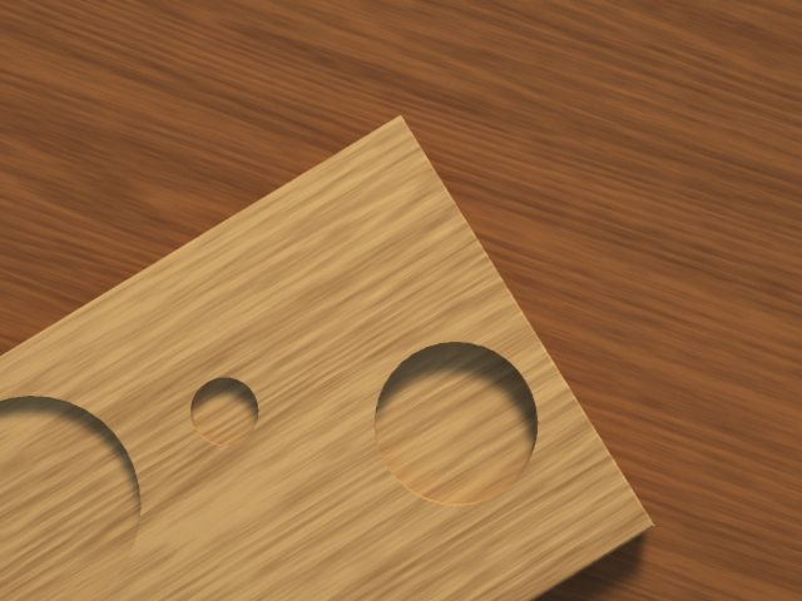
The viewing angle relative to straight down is 5 deg.
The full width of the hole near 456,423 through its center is 0.03 m.
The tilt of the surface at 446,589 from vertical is 90 deg.
